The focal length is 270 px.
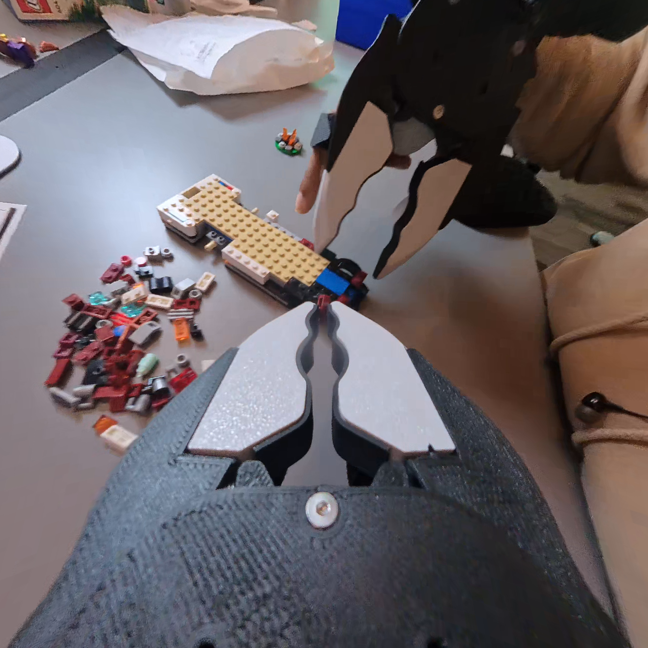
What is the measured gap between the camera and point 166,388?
17.0cm

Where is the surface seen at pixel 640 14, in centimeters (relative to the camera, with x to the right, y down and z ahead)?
(8.6, -8.4, 7.4)

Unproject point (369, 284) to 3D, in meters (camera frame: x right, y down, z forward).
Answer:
(0.042, -0.037, 0.253)

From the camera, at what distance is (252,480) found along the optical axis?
5.7cm

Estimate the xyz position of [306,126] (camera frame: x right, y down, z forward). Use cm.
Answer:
(-2.2, -25.8, 35.5)

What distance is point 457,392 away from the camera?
0.079 metres

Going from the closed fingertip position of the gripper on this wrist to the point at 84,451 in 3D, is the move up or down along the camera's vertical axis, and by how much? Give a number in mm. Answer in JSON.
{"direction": "down", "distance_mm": 79}

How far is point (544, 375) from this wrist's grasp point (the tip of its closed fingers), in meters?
0.230

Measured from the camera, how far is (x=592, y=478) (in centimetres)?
19.1

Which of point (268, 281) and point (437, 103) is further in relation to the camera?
point (268, 281)

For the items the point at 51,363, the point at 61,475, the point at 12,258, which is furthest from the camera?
the point at 12,258

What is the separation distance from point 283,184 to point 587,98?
0.900 ft

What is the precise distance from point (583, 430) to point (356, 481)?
180 mm

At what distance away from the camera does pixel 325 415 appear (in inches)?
7.40

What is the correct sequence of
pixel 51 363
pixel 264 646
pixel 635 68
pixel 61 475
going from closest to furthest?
pixel 264 646, pixel 61 475, pixel 51 363, pixel 635 68

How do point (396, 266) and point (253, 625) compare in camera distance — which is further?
point (396, 266)

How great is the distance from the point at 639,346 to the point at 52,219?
45.3 centimetres

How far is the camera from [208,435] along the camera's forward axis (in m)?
0.067

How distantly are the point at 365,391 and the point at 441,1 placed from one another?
0.180 meters

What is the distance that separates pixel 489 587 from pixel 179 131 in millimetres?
403

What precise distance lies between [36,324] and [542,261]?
6.898 ft

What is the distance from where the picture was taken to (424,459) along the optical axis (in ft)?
0.206

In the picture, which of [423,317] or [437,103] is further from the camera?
[423,317]

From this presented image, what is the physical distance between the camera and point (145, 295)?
193mm

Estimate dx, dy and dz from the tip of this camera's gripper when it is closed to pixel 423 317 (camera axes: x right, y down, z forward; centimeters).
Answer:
(9.1, 0.3, 10.3)

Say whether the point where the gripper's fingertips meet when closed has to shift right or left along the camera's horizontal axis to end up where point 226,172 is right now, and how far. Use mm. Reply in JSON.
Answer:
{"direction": "left", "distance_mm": 101}

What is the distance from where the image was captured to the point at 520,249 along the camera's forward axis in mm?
328
